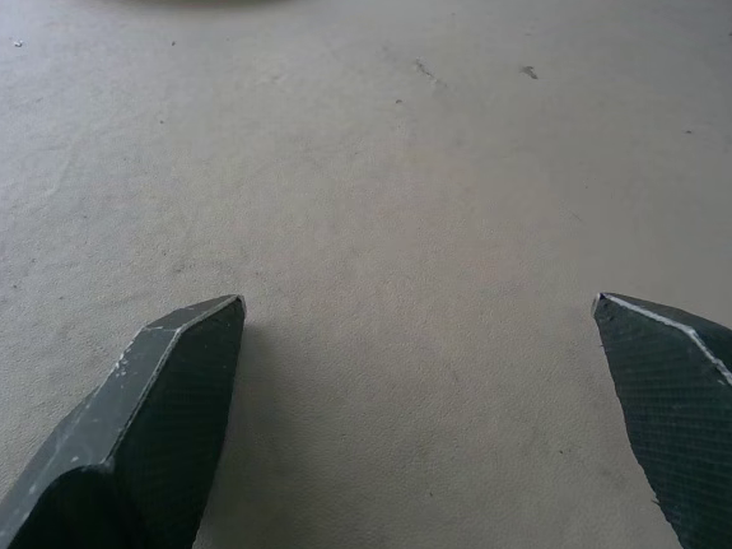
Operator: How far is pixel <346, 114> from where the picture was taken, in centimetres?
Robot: 16.3 cm from the camera.
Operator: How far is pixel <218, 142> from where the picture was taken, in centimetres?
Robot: 14.9 cm from the camera.
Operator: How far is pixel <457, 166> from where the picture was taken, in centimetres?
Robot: 14.8 cm from the camera.
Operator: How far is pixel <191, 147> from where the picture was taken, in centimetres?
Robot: 14.6 cm from the camera.
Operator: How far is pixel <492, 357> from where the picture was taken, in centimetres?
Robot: 10.5 cm from the camera.
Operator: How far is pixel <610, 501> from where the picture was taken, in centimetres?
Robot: 8.7 cm from the camera.
